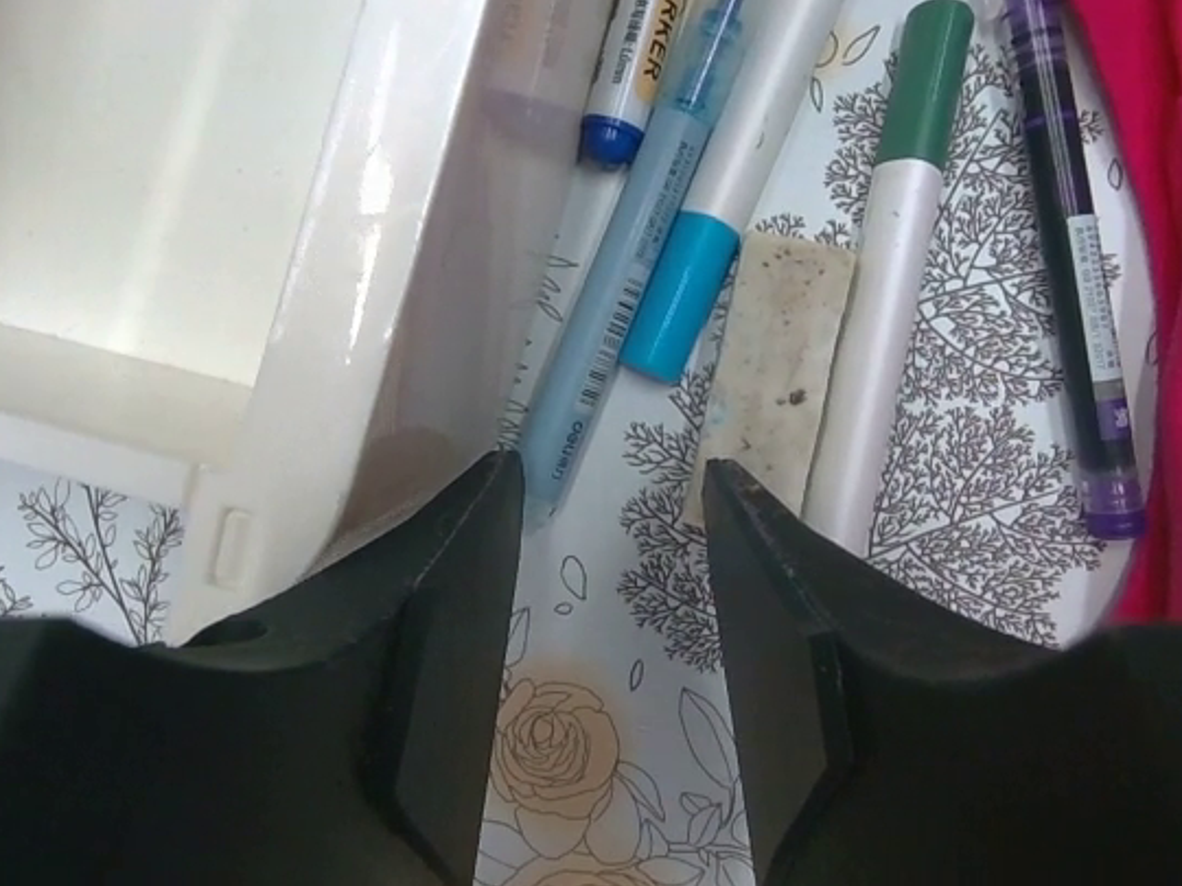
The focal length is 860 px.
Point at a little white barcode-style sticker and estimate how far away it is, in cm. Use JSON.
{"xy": [1086, 252], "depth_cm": 15.0}
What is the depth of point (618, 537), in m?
0.166
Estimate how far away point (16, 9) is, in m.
0.175
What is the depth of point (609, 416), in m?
0.166
